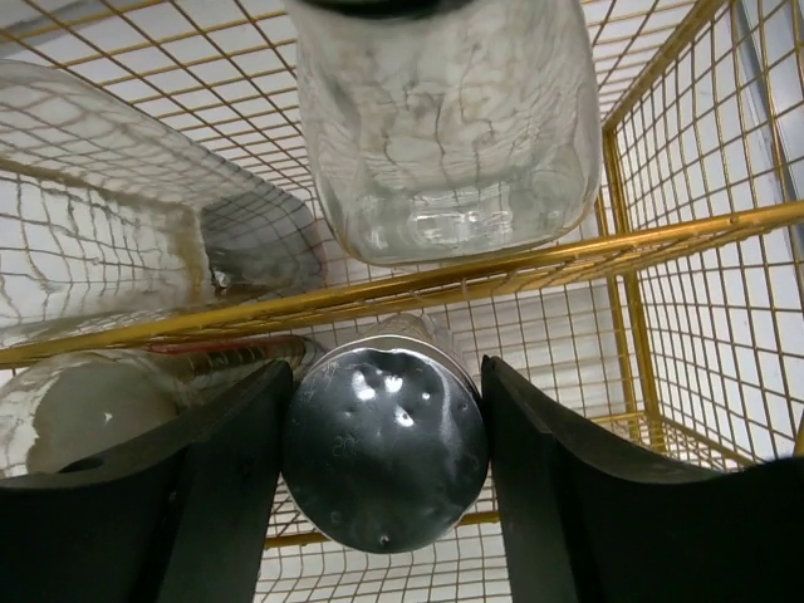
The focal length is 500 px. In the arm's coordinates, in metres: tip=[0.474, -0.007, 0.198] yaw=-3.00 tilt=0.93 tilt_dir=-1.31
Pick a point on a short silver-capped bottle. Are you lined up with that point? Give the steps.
Short silver-capped bottle: at (385, 450)
Where the gripper would land, going straight down: (387, 369)
Error right in the image ≈ 0.002 m
Error up in the image ≈ -0.021 m
Image right, in the arm's axes = (cos(yaw), sin(yaw)) = (cos(-3.00), sin(-3.00)) = (-0.990, -0.141)
Image up, in the arm's axes = (-sin(yaw), cos(yaw)) = (0.141, -0.990)
Move = error right × image right + error up × image up = 0.002 × (-0.990, -0.141) + (-0.021) × (0.141, -0.990) = (-0.005, 0.021) m
Goal = tip + move = (0.474, -0.007) + (-0.005, 0.021) = (0.469, 0.014) m
Length of the move = √((-0.005)² + 0.021²) = 0.022 m
Lined up (within 0.02 m)? 0.022 ≥ 0.02, so no
